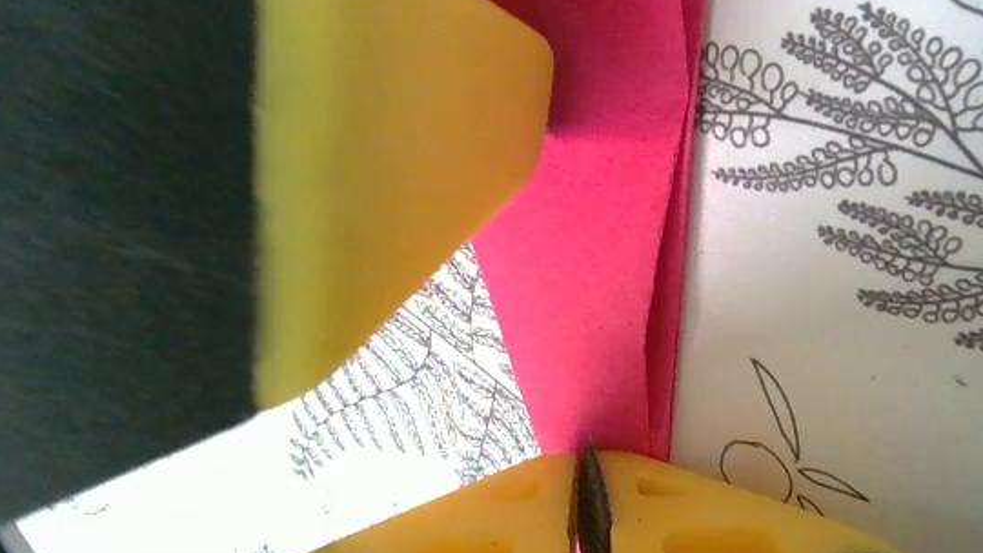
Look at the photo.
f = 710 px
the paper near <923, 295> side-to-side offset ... 3.1 cm to the right
